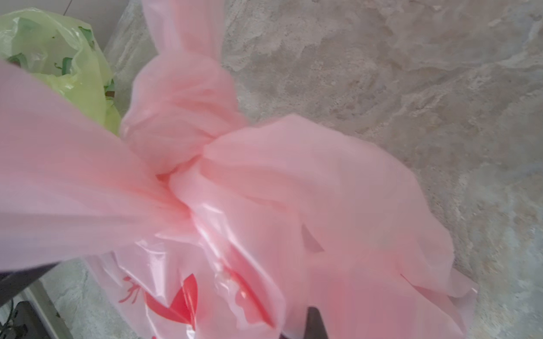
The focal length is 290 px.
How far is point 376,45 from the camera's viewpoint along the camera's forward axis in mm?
300

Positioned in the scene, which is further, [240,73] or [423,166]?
[240,73]

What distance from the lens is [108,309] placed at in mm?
429

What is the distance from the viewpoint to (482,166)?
0.760 ft

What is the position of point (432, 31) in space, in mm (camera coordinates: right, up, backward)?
(164, 131, -271)

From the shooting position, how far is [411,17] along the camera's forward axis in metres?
0.28

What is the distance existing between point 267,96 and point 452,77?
206 millimetres

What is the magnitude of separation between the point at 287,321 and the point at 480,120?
9.81 inches

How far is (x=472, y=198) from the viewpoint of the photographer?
0.761 feet

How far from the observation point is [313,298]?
113mm

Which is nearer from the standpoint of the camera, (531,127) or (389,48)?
(531,127)

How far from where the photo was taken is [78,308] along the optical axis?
0.46 metres

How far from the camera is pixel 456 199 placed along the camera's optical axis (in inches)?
9.37

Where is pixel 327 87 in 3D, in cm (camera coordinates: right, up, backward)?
(6.5, 8.7, -32.1)

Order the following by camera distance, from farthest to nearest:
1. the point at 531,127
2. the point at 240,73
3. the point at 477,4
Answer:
the point at 240,73
the point at 477,4
the point at 531,127

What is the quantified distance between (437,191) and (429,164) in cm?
2.4

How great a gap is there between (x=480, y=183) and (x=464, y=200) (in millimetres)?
19

